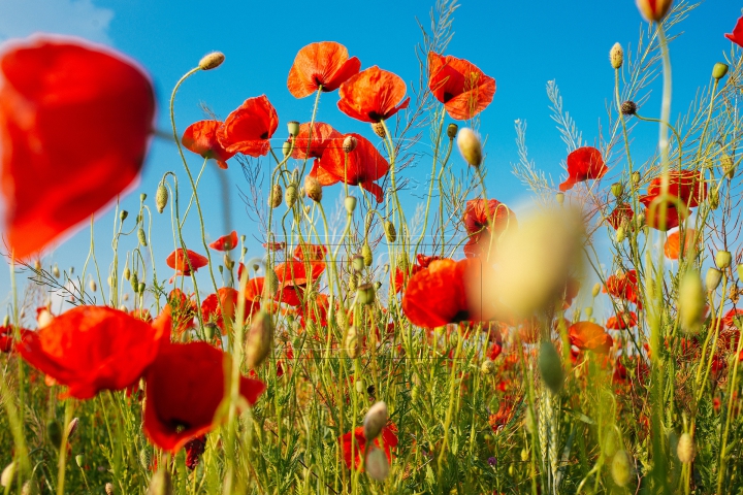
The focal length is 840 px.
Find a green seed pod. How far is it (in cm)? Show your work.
Position in the image: (550, 366)
Endpoints: (545, 340), (555, 393)
Size in pixels = √((555 − 545)² + (393 − 340)²) = 54 px
Actual size ≈ 2.0 cm
Depth = focal length × actual size ÷ size in pixels = 840 × 2.0 ÷ 54 = 31.1 cm
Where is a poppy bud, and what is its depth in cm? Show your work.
Position in the image: (259, 339)
Endpoints: (252, 368), (264, 310)
Size in pixels = √((264 − 252)² + (368 − 310)²) = 59 px
Actual size ≈ 2.2 cm
Depth = focal length × actual size ÷ size in pixels = 840 × 2.2 ÷ 59 = 31.3 cm
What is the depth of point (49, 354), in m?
0.348
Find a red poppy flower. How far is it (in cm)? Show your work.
Position in the image: (95, 348)
Endpoints: (23, 356), (169, 337)
Size in pixels = √((169 − 23)² + (356 − 337)²) = 147 px
Actual size ≈ 6.1 cm
Depth = focal length × actual size ÷ size in pixels = 840 × 6.1 ÷ 147 = 34.9 cm
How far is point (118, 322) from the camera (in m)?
0.342
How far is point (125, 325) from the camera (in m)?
0.341
